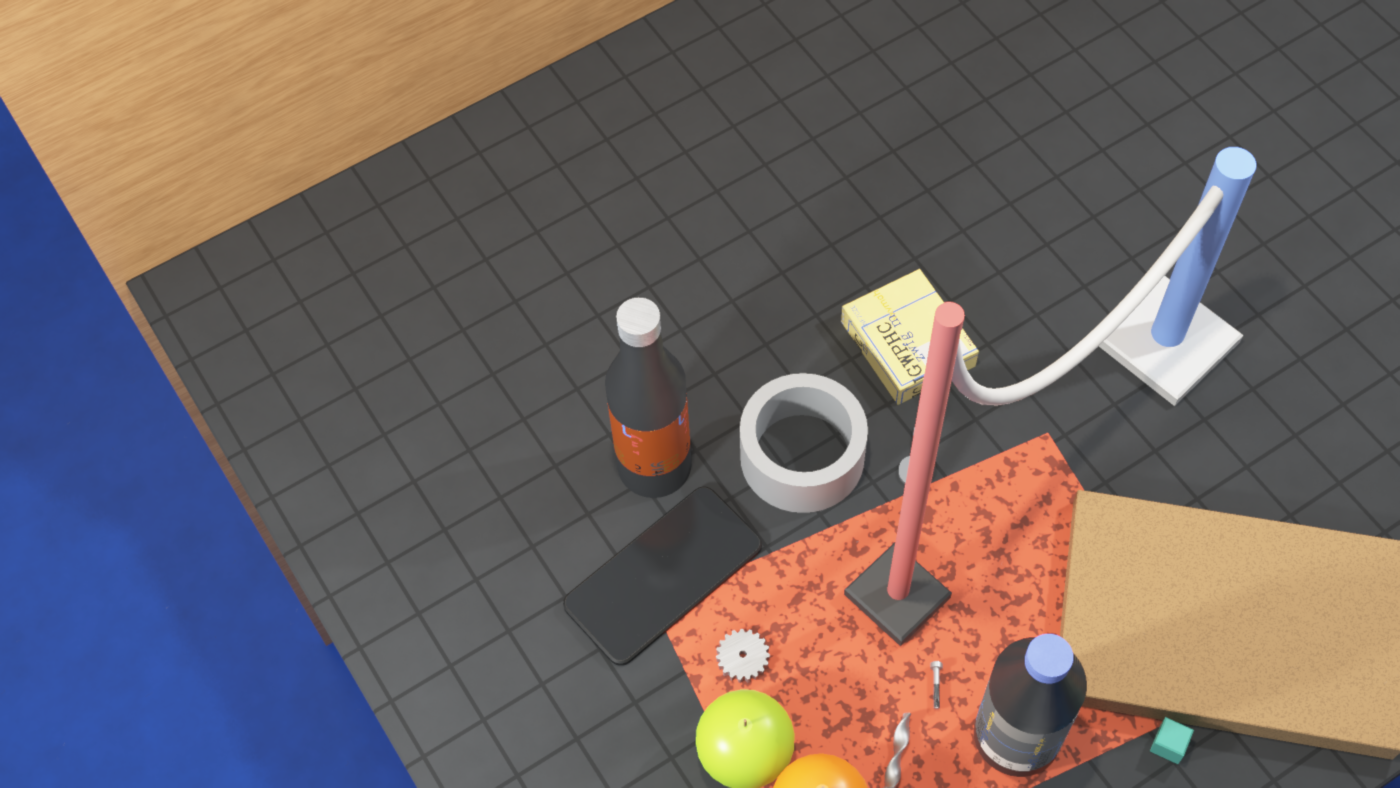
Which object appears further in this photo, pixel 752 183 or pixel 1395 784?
pixel 1395 784

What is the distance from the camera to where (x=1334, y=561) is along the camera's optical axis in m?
1.353

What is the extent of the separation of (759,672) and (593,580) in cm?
14.8

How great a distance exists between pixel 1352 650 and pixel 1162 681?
0.145m

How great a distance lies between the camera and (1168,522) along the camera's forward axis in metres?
1.372

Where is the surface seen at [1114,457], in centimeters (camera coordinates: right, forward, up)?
(33.4, 142.7, -5.1)

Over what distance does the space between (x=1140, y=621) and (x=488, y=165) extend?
0.688 meters

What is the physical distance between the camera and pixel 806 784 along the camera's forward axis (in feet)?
4.063

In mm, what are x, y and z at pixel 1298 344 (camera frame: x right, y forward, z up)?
(497, 1472, 41)

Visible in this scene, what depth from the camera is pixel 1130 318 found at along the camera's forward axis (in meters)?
1.471

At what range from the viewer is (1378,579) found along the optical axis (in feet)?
4.413

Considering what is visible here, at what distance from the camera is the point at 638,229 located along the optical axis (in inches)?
60.84

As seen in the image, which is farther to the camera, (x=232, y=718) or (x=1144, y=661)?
(x=232, y=718)

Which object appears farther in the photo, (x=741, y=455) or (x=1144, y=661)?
(x=741, y=455)

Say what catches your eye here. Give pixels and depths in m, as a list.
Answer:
- bottle (648, 405): 1.292 m

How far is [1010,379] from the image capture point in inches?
57.62

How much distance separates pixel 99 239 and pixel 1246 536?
0.957 meters

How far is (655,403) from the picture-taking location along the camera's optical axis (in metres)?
1.292
